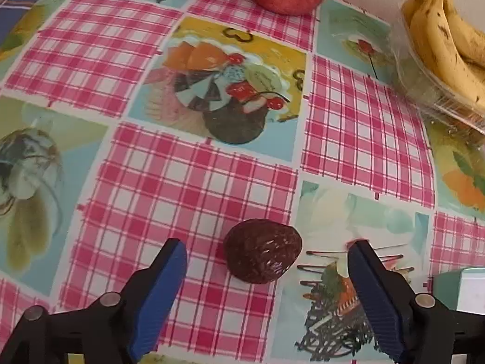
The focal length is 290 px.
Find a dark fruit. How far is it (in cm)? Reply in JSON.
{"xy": [262, 250], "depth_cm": 14.0}
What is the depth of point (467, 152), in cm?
25.7
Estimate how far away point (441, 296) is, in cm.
16.8
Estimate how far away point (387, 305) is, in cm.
7.1
